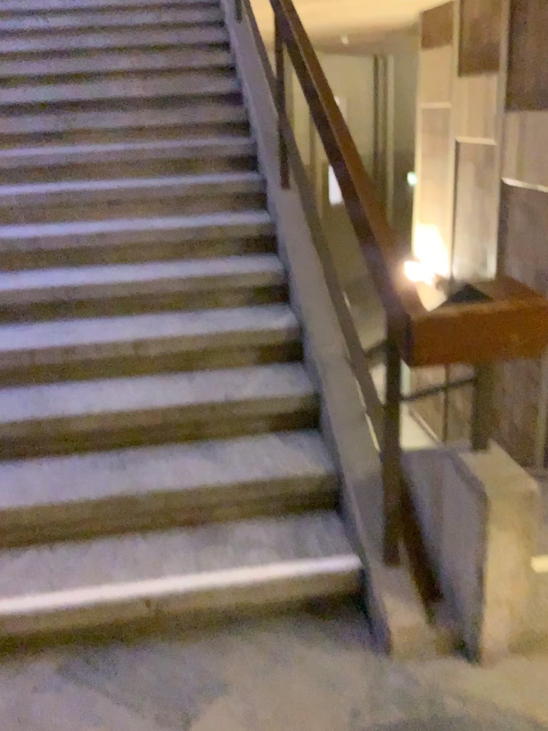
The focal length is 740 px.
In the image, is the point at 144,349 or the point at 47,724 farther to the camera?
the point at 144,349

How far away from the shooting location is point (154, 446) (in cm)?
249

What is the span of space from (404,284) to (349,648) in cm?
100

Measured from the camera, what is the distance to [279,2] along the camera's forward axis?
2784 millimetres

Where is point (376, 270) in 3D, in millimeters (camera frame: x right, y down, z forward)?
(250, -232, 1812)

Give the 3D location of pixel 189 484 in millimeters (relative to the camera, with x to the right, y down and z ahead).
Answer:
(-266, 377, 2340)

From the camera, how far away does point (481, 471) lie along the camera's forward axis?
1.84m

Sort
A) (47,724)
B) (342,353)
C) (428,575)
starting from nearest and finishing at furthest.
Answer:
(47,724), (428,575), (342,353)

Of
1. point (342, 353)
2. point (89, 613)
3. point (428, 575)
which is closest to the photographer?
point (89, 613)

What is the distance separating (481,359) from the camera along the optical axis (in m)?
1.65

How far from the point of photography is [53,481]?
2386mm

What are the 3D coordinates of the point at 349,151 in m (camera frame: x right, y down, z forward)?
(0.22, -0.61, 2.14)

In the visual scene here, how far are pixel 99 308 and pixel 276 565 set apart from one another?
4.43ft

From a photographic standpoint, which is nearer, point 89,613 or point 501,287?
point 501,287

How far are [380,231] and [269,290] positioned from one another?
49.5 inches

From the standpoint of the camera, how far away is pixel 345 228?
2337mm

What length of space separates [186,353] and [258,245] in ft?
2.46

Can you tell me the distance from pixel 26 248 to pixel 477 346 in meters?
2.33

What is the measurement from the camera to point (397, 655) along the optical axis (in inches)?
76.3

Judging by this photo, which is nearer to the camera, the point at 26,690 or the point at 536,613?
the point at 26,690

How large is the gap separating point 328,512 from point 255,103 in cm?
249

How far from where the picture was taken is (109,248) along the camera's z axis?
10.8 ft

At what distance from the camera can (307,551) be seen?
222 cm
